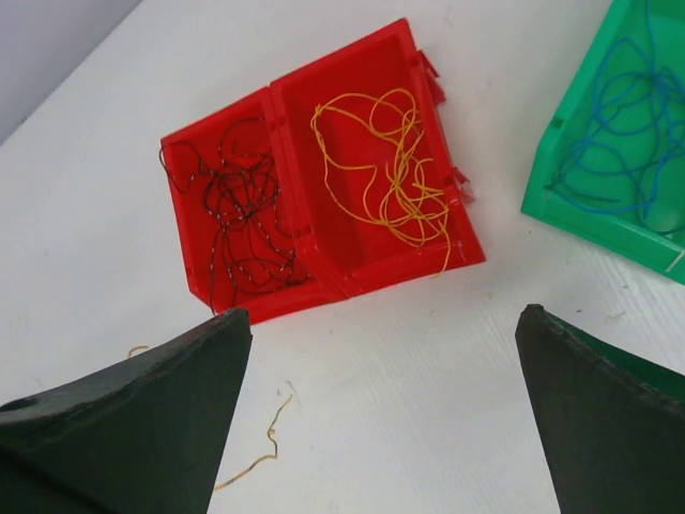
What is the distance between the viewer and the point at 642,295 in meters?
0.315

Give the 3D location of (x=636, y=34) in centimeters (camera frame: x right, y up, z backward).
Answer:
(21.0, 15.9, -31.1)

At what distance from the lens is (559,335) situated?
0.110 metres

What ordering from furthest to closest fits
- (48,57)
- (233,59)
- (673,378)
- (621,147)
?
1. (48,57)
2. (233,59)
3. (621,147)
4. (673,378)

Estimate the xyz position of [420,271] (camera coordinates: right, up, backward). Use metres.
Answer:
(0.061, -0.011, -0.359)

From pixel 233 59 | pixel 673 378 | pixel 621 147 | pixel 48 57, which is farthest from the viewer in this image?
pixel 48 57

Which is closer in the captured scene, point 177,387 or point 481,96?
point 177,387

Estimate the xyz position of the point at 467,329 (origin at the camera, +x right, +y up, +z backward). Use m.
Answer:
(0.104, -0.060, -0.375)

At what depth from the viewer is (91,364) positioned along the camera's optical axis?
581 millimetres

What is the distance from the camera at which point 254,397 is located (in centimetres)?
47.1

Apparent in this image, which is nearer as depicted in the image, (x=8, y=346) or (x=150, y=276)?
(x=150, y=276)

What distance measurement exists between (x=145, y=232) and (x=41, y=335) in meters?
0.221

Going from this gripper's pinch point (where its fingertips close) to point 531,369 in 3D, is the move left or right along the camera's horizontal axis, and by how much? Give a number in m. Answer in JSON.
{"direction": "right", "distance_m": 0.042}

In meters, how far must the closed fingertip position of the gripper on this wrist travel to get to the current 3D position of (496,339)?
0.247

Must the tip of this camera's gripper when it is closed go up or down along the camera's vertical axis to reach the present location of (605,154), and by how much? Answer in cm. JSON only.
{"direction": "up", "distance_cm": 9.5}

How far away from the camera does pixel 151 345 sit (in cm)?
53.7

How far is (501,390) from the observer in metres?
0.360

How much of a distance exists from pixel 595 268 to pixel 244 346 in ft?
0.945

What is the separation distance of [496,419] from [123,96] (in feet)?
1.760

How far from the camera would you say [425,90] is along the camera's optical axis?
1.037 feet

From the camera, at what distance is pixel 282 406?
456mm

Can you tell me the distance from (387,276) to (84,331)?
0.420 m

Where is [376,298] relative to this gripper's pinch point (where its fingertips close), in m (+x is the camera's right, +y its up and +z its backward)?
(0.018, -0.018, -0.264)

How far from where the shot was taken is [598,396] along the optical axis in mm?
88

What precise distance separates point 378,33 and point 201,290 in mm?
250

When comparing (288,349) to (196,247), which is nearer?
(196,247)
